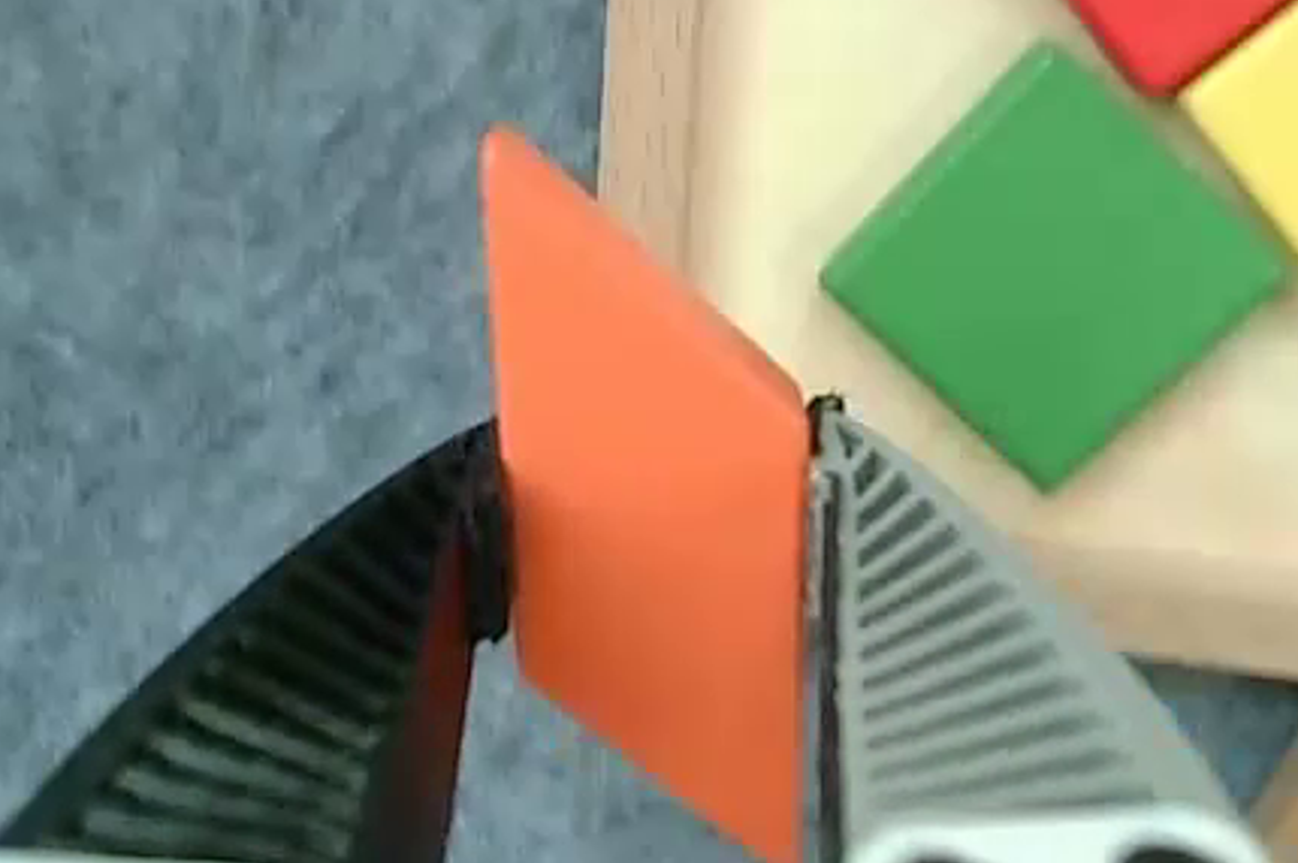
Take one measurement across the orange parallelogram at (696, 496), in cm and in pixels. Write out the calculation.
Real size: about 2.7 cm
Edges: (509, 508), (804, 490)
Apparent size = sqrt((804 - 509)^2 + (508 - 490)^2) = 296 px
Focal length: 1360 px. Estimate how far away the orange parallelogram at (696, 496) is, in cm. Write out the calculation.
Depth = focal length * real size / apparent size = 1360 * 2.7 / 296 = 12.4 cm
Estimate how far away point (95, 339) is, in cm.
17.9
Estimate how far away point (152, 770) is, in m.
0.085
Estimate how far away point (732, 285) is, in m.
0.161
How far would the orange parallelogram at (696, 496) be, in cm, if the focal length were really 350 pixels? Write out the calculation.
Depth = focal length * real size / apparent size = 350 * 2.7 / 296 = 3.2 cm
